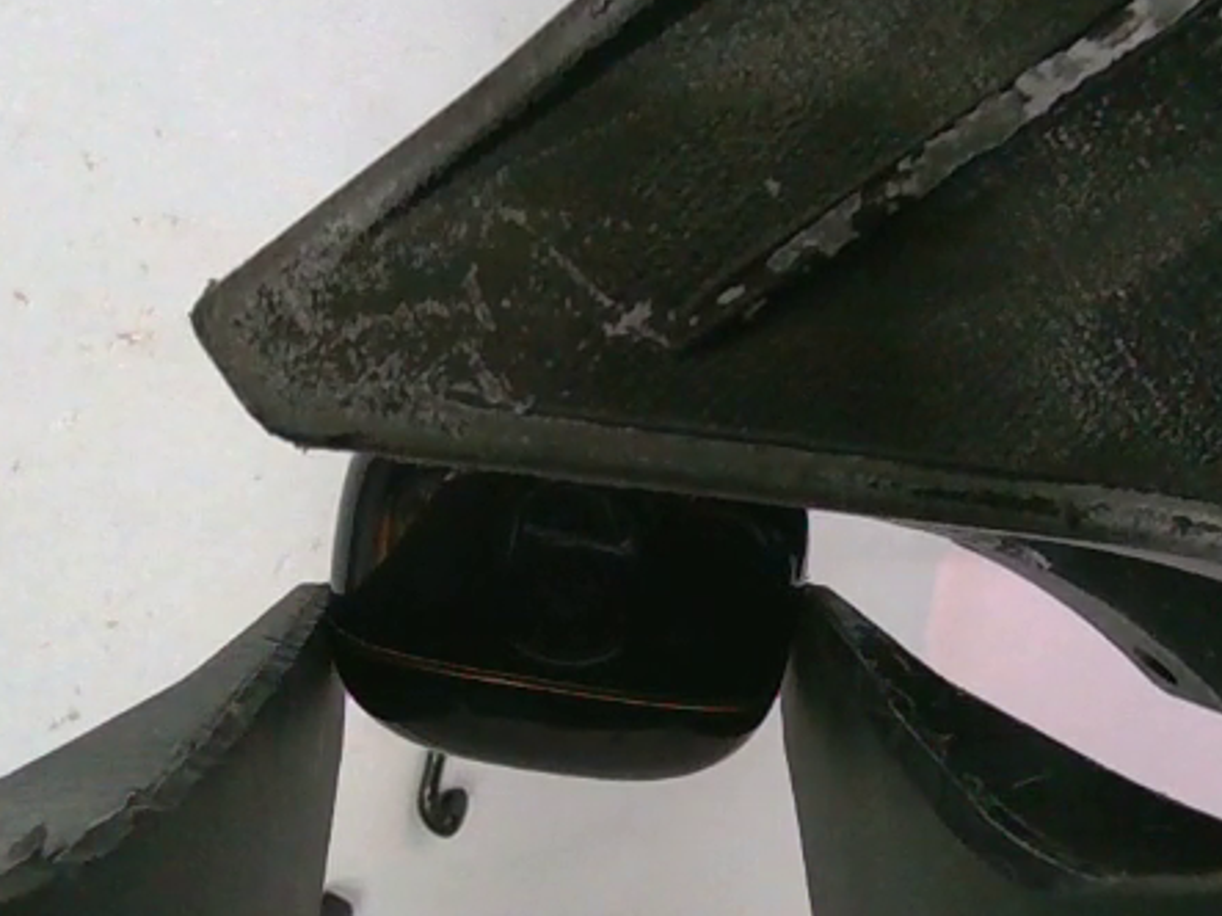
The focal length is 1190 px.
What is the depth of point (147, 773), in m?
0.085
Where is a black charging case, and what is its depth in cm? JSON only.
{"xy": [561, 682], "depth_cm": 13.1}
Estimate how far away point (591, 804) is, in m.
0.480
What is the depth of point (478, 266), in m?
0.088
